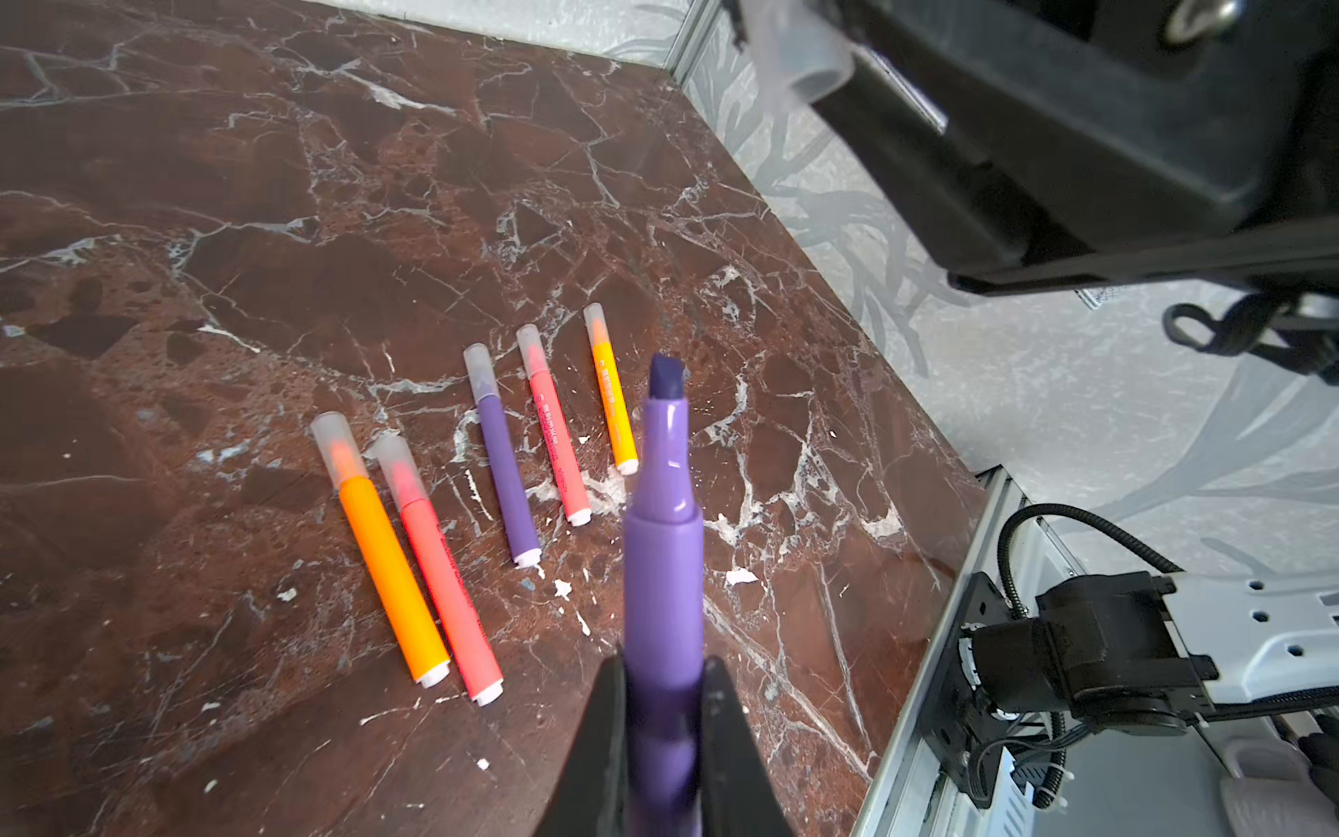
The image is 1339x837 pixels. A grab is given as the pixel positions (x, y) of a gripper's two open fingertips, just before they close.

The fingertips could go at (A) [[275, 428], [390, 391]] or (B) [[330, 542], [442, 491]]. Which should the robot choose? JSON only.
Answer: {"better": "B", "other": "slips"}

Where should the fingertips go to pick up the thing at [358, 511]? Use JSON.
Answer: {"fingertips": [[345, 581], [457, 525]]}

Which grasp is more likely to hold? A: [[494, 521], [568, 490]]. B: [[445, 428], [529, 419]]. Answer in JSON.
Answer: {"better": "B", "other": "blocked"}

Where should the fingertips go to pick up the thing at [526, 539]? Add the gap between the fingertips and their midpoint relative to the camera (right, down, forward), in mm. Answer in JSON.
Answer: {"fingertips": [[467, 458], [524, 448]], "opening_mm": 35, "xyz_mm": [-104, 21, 287]}

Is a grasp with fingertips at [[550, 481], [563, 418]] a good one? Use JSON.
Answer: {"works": false, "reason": "too_narrow"}

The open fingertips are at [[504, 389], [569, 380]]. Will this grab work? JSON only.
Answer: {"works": true}

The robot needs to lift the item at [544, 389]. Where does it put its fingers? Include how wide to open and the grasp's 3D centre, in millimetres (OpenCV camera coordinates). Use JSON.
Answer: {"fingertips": [[523, 425], [573, 419]], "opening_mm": 36, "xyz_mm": [-79, 4, 315]}

